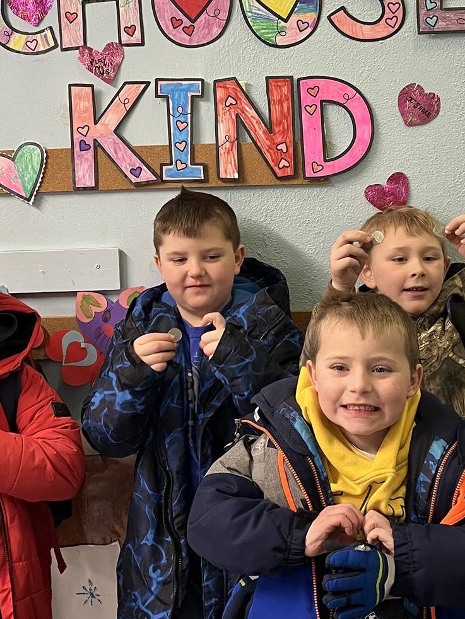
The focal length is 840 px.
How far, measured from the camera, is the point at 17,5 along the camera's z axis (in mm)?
1746

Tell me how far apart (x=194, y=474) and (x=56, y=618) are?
1.84 ft

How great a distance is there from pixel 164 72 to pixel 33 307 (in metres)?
0.59

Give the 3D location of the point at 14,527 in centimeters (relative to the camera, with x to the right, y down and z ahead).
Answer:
(-40, 40, 158)

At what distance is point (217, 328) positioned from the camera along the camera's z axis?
1533 mm

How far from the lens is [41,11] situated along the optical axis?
1.75 meters

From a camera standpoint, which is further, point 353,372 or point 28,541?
point 28,541

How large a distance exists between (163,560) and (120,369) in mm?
395

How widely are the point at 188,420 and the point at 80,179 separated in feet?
1.86

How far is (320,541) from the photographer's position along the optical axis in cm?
120

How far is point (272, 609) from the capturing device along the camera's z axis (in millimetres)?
1308

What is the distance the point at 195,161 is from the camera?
1.78 m

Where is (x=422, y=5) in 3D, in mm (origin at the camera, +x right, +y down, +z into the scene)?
(395, -633, 1707)

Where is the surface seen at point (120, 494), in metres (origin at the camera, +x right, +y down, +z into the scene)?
(-0.24, 0.40, 1.87)

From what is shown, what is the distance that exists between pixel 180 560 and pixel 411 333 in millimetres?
671

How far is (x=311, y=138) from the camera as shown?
176 centimetres

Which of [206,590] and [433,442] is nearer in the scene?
[433,442]

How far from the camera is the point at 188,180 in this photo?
1.78 meters

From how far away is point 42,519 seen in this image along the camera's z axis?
168 centimetres

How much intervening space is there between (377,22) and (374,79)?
0.12 meters

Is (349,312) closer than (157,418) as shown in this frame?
Yes
